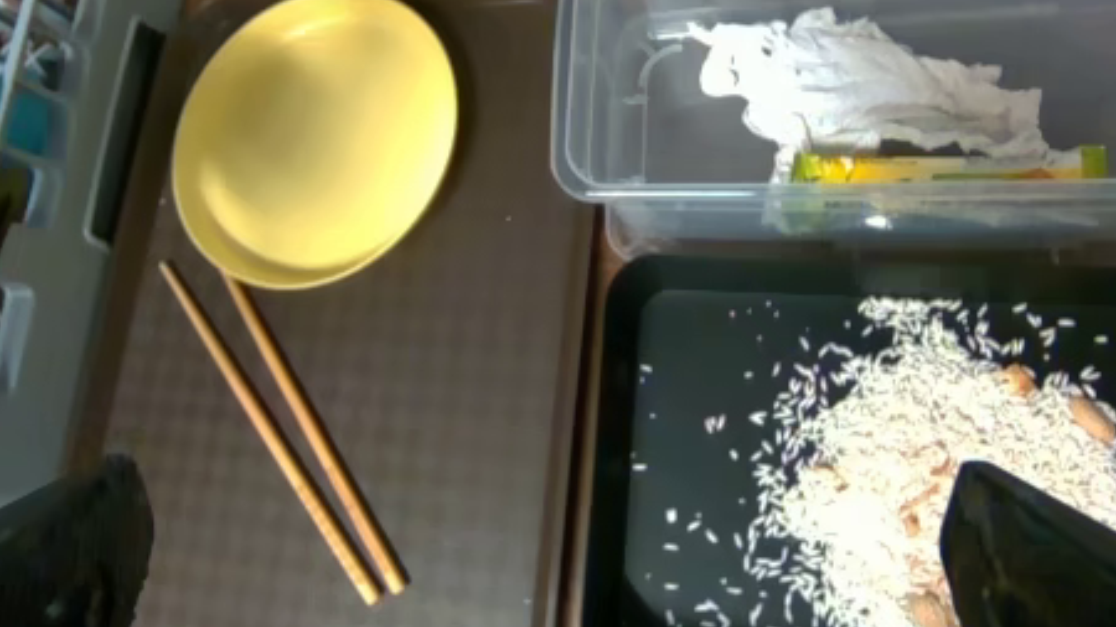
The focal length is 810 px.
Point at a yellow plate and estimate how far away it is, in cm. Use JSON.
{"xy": [313, 140], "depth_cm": 48.4}
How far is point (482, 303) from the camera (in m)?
0.43
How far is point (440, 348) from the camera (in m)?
0.43
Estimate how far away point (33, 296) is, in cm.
44.6
